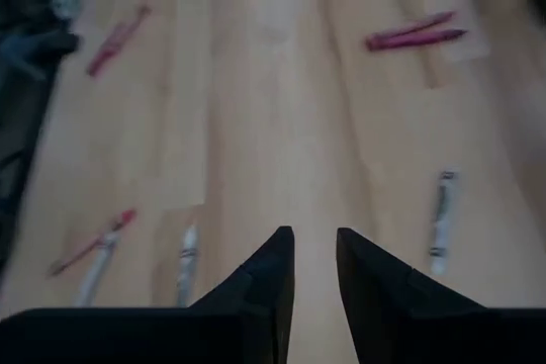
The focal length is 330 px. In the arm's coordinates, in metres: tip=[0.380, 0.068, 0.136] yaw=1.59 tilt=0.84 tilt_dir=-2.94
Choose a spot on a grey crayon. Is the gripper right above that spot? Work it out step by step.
Grey crayon: at (442, 218)
Going straight down, the gripper lands at: (340, 298)
Offset right in the picture ≈ 0.079 m
Offset up in the picture ≈ 0.055 m
Picture right, in the arm's axes = (cos(yaw), sin(yaw)) = (cos(1.59), sin(1.59)) = (-0.019, 1.000)
Picture up, in the arm's axes = (-sin(yaw), cos(yaw)) = (-1.000, -0.019)
Move = offset right · picture right + offset up · picture up = 0.079 · (-0.019, 1.000) + 0.055 · (-1.000, -0.019) = (-0.057, 0.078) m
Target = tip + move = (0.380, 0.068) + (-0.057, 0.078) = (0.323, 0.146) m
Length of the move = √((-0.057)² + 0.078²) = 0.097 m
Lined up (within 0.02 m)? 0.097 ≥ 0.02, so no
